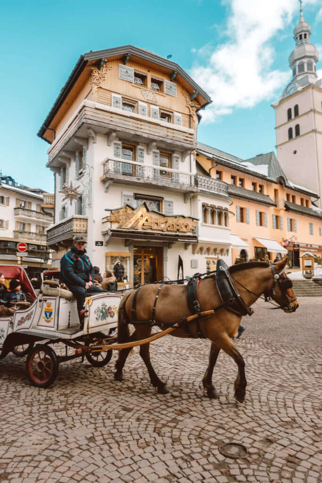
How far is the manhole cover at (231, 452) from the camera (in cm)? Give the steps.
Endpoints: (219, 450), (247, 451)
Physical span ≈ 29.0 cm
Span in the image = √((247 - 219)² + (451 - 450)²) = 28 px
Focal length ≈ 300 px
Distance from the camera = focal length · physical span / span in the image = 300 · 29.0 / 28 = 310.7 cm
